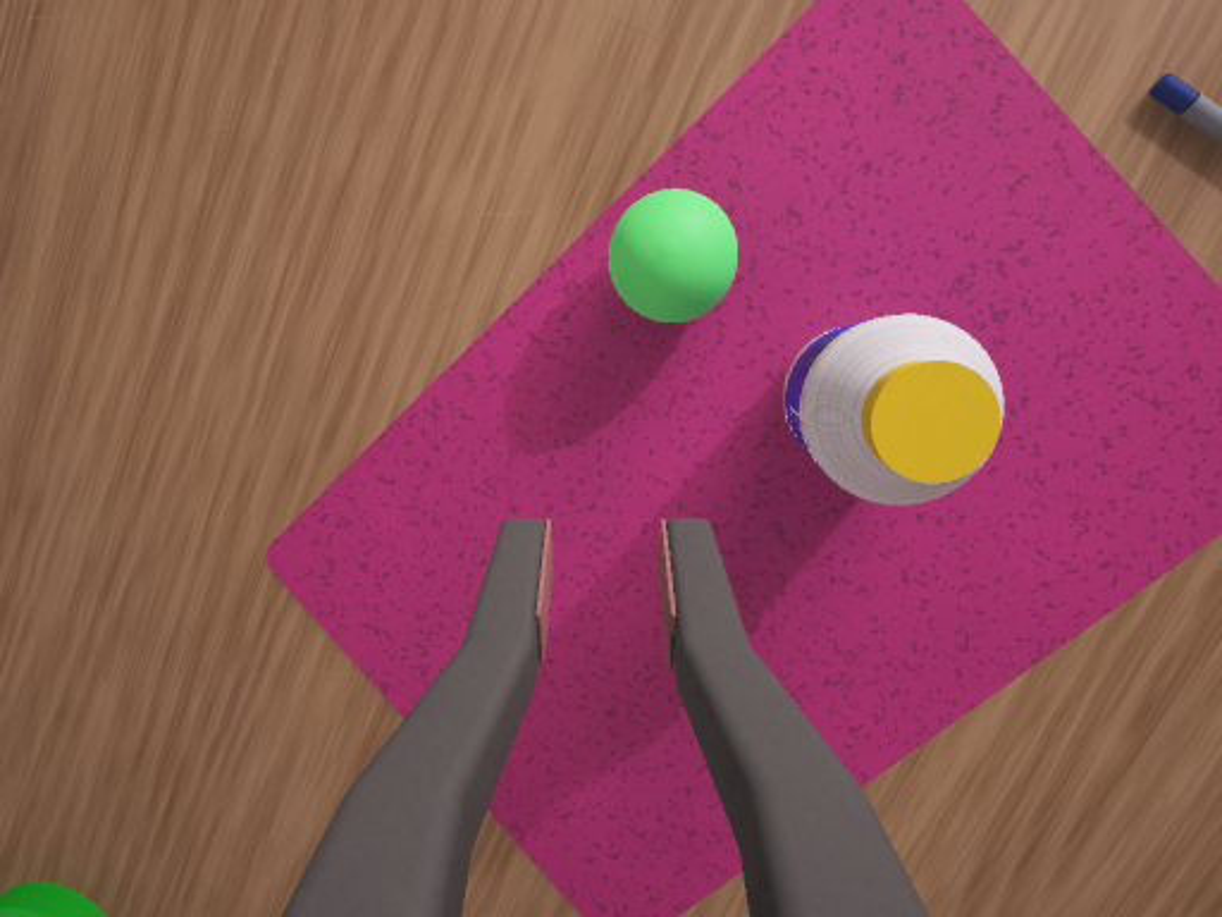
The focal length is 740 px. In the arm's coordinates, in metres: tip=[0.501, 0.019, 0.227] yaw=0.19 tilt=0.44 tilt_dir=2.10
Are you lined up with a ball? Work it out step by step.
Ball: pixel (674, 256)
Going straight down, the gripper lands at: (679, 425)
Gap right in the image ≈ 0.001 m
Gap up in the image ≈ 0.061 m
Image right, in the arm's axes = (cos(yaw), sin(yaw)) = (cos(0.19), sin(0.19)) = (0.982, 0.189)
Image up, in the arm's axes = (-sin(yaw), cos(yaw)) = (-0.189, 0.982)
Move = gap right × image right + gap up × image up = 0.001 × (0.982, 0.189) + 0.061 × (-0.189, 0.982) = (-0.011, 0.060) m
Goal = tip + move = (0.501, 0.019) + (-0.011, 0.060) = (0.490, 0.079) m
Distance to move = √((-0.011)² + 0.060²) = 0.061 m
Lined up (within 0.02 m)? 0.061 ≥ 0.02, so no
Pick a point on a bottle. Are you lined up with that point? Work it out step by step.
Bottle: pixel (896, 414)
Going straight down, the gripper lands at: (679, 425)
Gap right in the image ≈ 0.060 m
Gap up in the image ≈ 0.015 m
Image right, in the arm's axes = (cos(yaw), sin(yaw)) = (cos(0.19), sin(0.19)) = (0.982, 0.189)
Image up, in the arm's axes = (-sin(yaw), cos(yaw)) = (-0.189, 0.982)
Move = gap right × image right + gap up × image up = 0.060 × (0.982, 0.189) + 0.015 × (-0.189, 0.982) = (0.056, 0.026) m
Goal = tip + move = (0.501, 0.019) + (0.056, 0.026) = (0.557, 0.045) m
Distance to move = √(0.056² + 0.026²) = 0.062 m
Lined up (within 0.02 m)? 0.062 ≥ 0.02, so no
